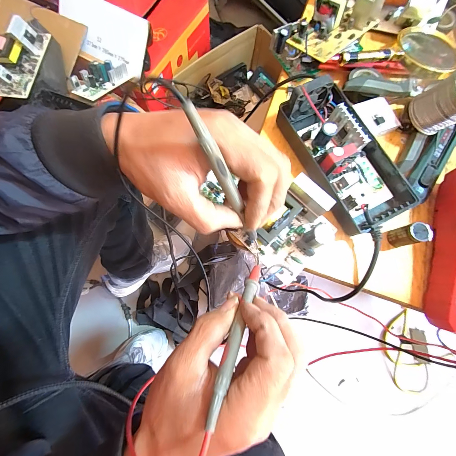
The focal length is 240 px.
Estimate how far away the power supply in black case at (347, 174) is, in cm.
28.1
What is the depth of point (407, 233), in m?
0.255
